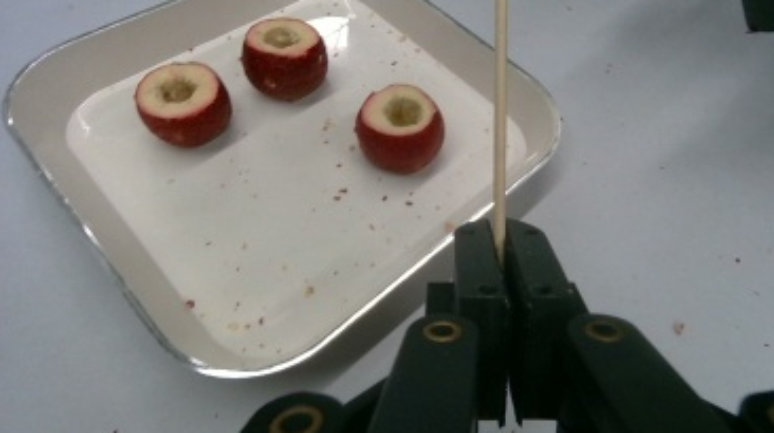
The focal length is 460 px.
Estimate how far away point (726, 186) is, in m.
0.184
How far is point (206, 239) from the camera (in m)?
0.149
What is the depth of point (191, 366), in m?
0.115
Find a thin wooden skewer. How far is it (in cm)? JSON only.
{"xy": [500, 237], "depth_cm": 9.4}
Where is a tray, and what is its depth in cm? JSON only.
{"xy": [256, 235], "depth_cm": 15.1}
